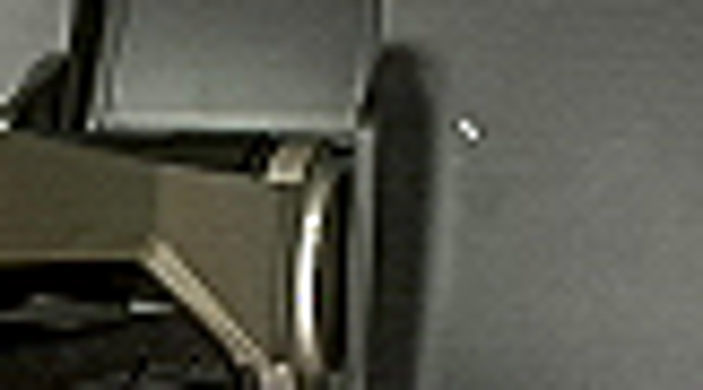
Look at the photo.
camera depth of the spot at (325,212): 14 inches
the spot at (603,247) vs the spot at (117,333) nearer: the spot at (117,333)
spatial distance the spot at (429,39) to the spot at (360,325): 6 inches
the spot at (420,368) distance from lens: 15 inches
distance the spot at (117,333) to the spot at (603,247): 9 inches
